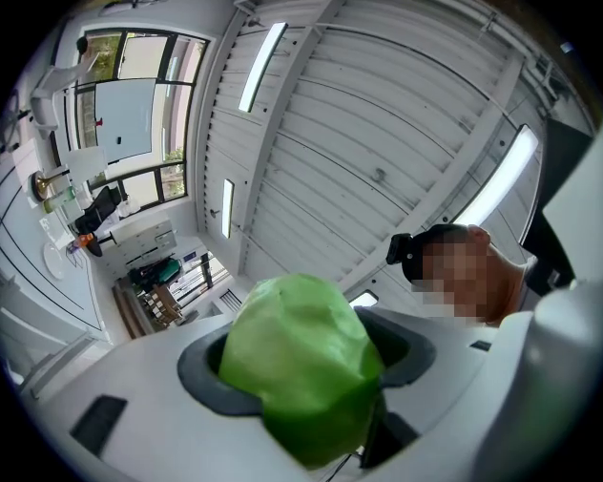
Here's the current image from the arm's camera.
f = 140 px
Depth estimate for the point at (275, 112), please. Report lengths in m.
1.30 metres
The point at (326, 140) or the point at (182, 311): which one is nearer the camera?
the point at (326, 140)
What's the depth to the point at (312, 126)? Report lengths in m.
1.34 metres
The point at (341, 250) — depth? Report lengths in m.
1.86 metres
